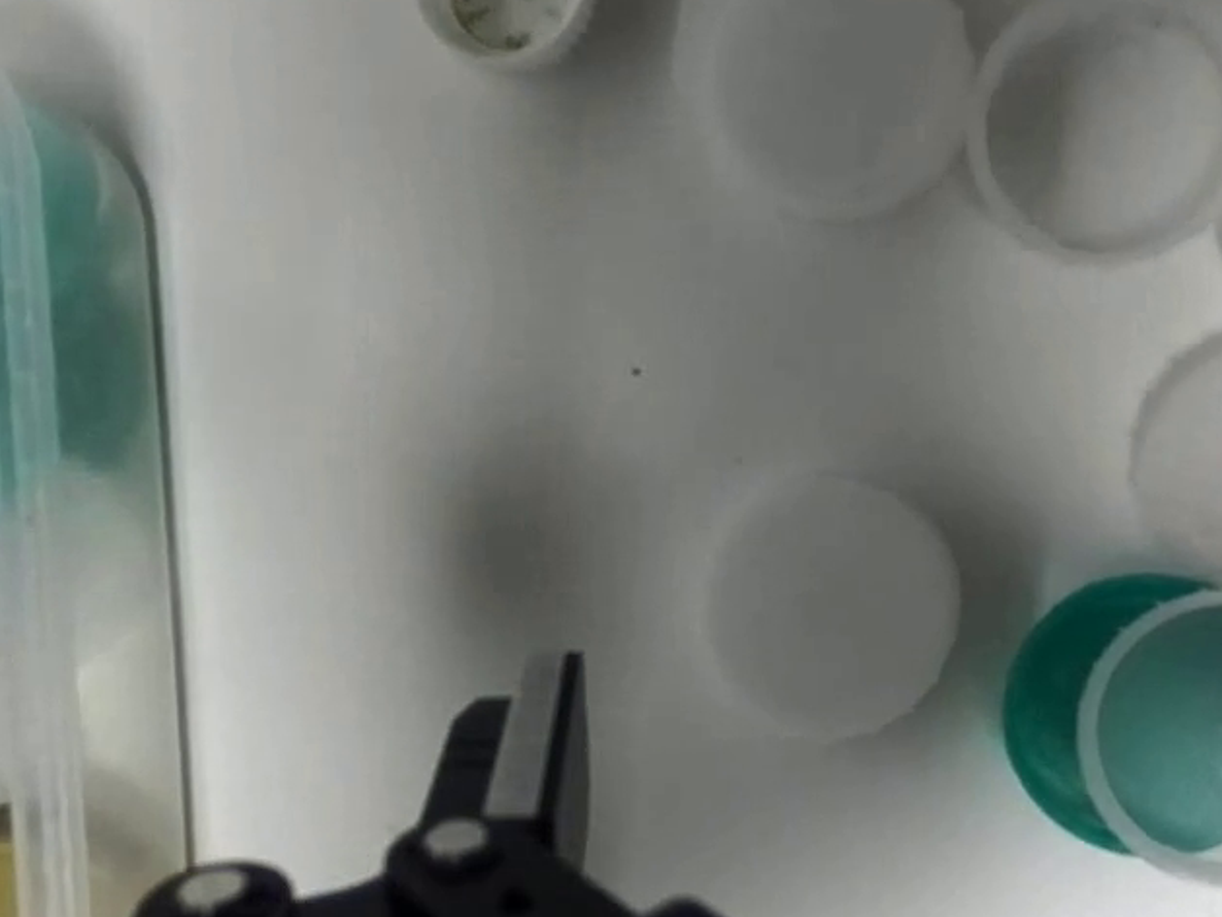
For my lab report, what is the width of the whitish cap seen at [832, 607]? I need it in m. 0.039 meters
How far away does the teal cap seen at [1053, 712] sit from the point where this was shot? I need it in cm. 19.1 centimeters
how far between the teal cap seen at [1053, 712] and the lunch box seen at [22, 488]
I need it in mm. 145 millimeters
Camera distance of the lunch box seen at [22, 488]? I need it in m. 0.176 meters
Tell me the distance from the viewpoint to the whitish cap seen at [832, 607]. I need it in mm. 196 millimeters
